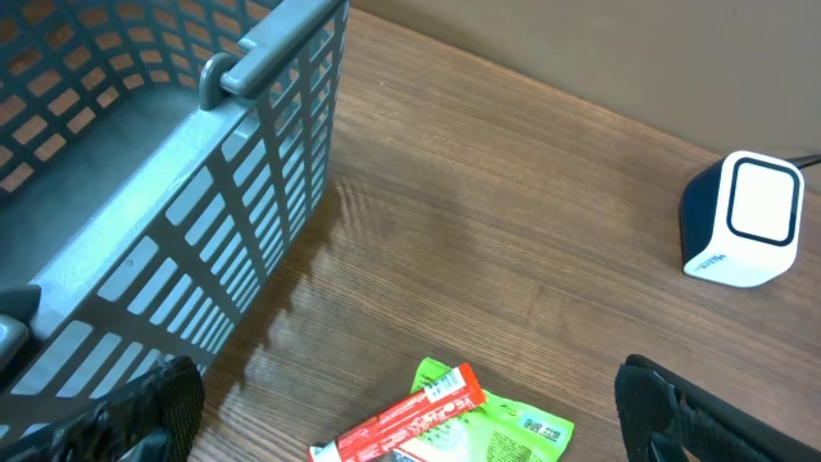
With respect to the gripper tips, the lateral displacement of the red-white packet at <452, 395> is 0.033 m to the right.
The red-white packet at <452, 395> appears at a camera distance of 0.337 m.
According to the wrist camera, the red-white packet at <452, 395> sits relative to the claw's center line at 0.195 m down.
